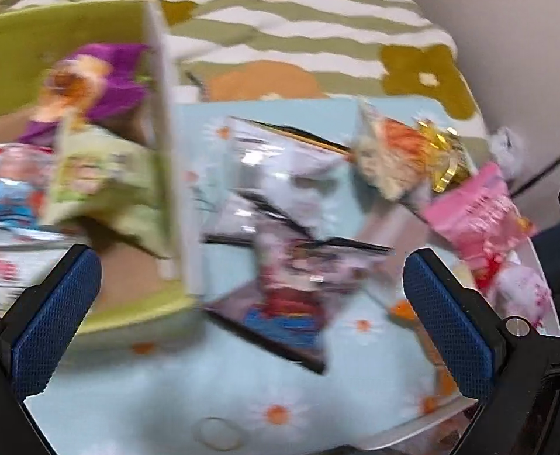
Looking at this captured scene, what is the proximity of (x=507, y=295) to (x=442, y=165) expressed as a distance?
0.537 feet

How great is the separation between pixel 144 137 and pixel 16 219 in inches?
5.26

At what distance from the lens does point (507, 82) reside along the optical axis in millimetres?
843

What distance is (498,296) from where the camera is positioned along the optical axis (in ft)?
1.098

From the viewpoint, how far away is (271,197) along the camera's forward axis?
0.295 m

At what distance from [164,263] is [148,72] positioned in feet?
0.604

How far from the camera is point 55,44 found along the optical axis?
29.0 cm

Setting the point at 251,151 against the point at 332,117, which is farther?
the point at 332,117

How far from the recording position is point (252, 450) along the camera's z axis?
0.259 m

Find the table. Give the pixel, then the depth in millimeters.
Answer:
[162,419], 256 millimeters

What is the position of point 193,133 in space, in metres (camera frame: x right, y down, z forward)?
(-0.094, -0.100, 0.370)

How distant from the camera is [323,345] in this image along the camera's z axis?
0.311 meters

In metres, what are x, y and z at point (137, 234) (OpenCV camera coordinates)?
(-0.119, 0.009, 0.286)

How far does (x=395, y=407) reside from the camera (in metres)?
0.296

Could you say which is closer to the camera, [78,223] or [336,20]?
[78,223]

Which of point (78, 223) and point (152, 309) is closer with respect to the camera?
point (152, 309)

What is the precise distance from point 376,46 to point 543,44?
49.2cm

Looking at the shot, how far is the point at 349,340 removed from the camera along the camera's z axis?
0.317 m
